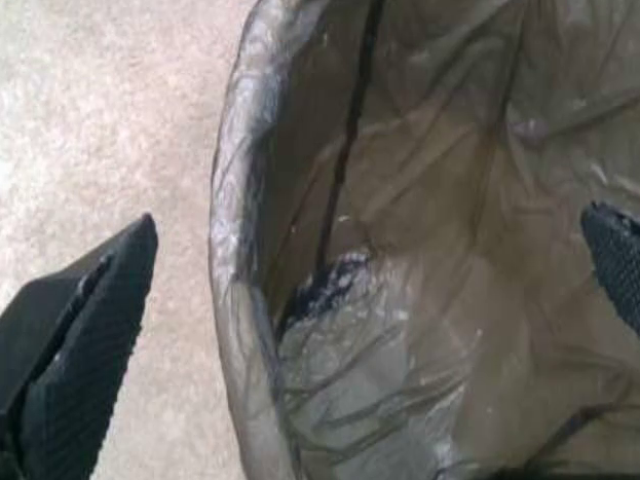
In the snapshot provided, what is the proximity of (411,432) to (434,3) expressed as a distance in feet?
0.774

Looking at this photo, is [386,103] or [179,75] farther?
[179,75]

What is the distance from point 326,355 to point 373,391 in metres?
0.041

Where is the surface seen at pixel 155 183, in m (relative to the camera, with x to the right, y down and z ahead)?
(-0.142, -0.037, 0.434)

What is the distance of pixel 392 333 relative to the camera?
0.397 meters

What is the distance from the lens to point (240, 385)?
143mm

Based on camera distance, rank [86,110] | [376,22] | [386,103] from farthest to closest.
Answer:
1. [86,110]
2. [386,103]
3. [376,22]

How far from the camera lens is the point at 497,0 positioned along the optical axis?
0.250m

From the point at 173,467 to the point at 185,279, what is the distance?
0.354 ft

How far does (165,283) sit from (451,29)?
0.266m

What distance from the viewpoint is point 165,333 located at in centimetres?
39.5

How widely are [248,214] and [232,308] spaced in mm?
23

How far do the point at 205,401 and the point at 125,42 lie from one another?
0.269 metres

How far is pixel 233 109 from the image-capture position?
167 mm

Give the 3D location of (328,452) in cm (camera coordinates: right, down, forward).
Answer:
(0.6, 11.2, 36.2)

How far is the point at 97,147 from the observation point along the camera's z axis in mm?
434

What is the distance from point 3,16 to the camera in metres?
0.457

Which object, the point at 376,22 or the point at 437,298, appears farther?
the point at 437,298

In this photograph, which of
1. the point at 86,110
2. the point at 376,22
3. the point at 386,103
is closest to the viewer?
the point at 376,22

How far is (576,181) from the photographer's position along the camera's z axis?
0.284m

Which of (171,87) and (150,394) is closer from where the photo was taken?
(150,394)

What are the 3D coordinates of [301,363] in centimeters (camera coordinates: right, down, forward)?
(-1.4, 6.9, 37.9)

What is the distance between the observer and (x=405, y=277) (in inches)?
15.70
